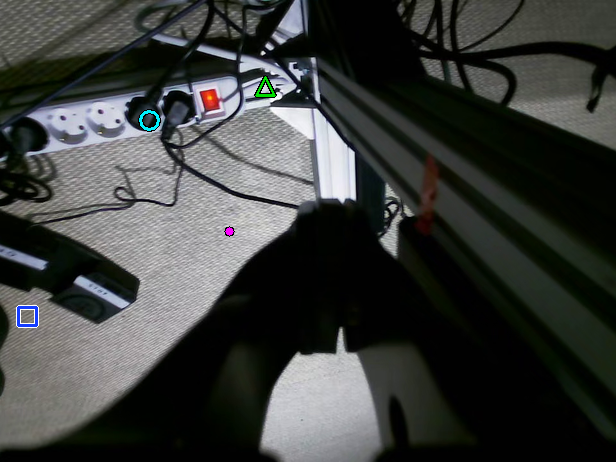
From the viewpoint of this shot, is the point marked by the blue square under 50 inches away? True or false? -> true
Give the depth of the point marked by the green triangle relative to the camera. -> 18.8 inches
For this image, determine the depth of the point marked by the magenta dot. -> 26.2 inches
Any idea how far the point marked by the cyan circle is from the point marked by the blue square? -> 19.9 inches
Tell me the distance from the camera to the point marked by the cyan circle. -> 17.5 inches
